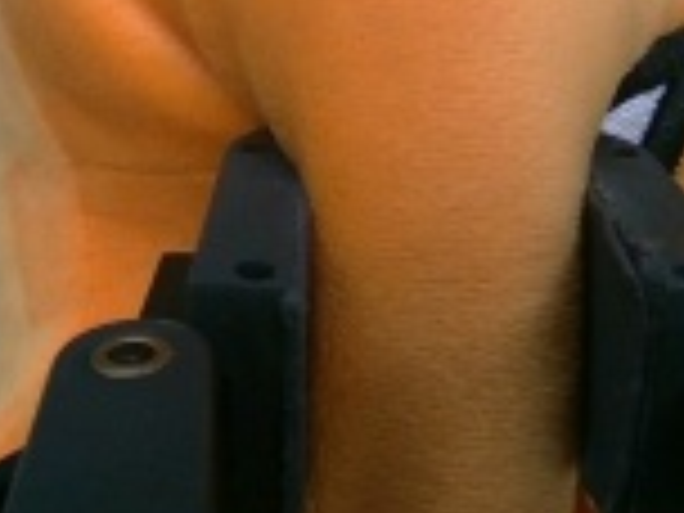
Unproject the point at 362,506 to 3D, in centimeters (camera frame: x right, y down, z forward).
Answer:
(0.2, 2.2, 9.1)

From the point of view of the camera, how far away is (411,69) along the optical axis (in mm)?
85

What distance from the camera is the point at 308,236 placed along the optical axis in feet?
0.280

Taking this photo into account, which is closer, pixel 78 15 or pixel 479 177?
pixel 479 177

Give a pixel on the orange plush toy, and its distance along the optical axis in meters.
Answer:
(452, 24), 0.085 meters

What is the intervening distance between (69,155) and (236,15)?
0.119 ft

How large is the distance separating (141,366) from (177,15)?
1.94 inches

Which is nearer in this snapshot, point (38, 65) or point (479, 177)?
point (479, 177)

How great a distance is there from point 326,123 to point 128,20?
3.1 centimetres

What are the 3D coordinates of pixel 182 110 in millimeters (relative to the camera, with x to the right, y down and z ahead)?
(-18, -17, 109)

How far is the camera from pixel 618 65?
9.4 cm

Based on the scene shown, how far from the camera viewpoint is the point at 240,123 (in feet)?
0.356

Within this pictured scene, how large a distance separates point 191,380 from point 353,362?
0.078ft

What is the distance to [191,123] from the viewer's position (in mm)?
111

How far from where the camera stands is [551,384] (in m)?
0.088

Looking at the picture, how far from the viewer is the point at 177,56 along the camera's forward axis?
0.349ft

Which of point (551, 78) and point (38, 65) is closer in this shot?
point (551, 78)

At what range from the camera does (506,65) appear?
85mm
